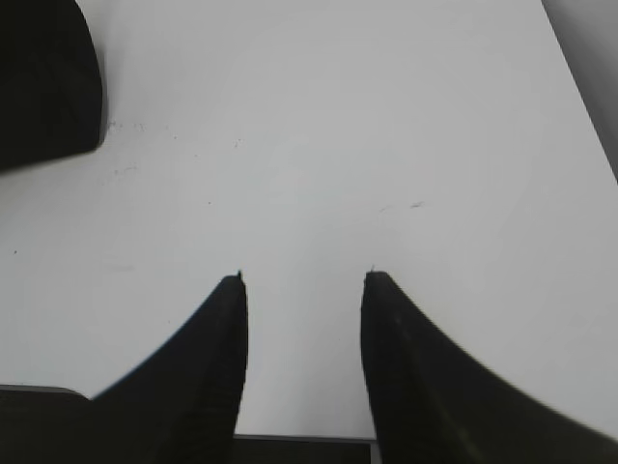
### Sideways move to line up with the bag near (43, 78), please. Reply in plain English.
Measured left/right from the fingertips, the bag near (43, 78) sits 17.7 cm left.

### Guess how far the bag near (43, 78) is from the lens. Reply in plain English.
The range from the camera to the bag near (43, 78) is 33.1 cm.

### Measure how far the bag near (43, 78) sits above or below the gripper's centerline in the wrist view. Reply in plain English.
In the wrist view, the vertical jog that puts the tool tip in line with the bag near (43, 78) is 2.2 cm up.

